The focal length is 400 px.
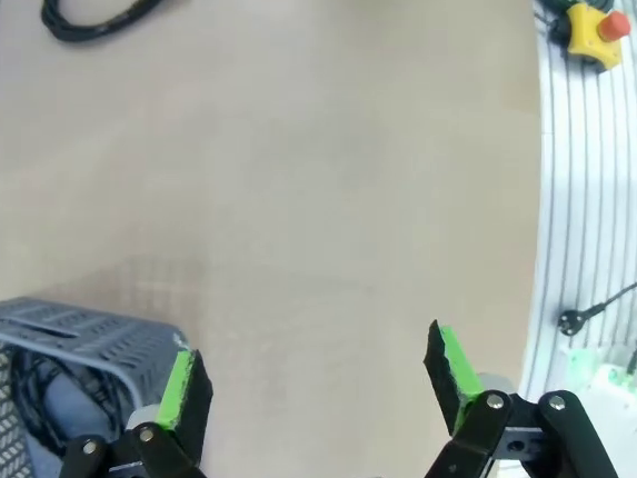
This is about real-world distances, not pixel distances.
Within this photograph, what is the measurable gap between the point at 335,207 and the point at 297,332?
107mm

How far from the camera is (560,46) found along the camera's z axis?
45.7 centimetres

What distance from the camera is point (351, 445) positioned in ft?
1.09

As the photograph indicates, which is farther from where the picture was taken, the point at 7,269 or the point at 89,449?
the point at 7,269

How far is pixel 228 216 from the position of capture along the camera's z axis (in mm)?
321

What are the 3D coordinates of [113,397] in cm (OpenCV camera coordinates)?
(-18.4, 14.1, 31.1)

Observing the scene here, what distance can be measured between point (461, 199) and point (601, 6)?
46.5 centimetres

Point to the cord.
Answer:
[97, 30]

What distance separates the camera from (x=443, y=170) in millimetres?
322

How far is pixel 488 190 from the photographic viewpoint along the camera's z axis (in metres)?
0.32

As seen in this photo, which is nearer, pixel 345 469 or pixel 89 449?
pixel 89 449

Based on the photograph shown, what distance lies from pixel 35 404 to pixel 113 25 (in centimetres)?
37.6

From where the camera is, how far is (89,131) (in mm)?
314

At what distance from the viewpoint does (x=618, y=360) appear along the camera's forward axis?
466mm

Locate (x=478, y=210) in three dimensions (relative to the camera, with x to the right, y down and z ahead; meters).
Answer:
(0.136, -0.025, 0.324)

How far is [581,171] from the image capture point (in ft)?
1.53

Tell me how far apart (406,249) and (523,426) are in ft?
0.79
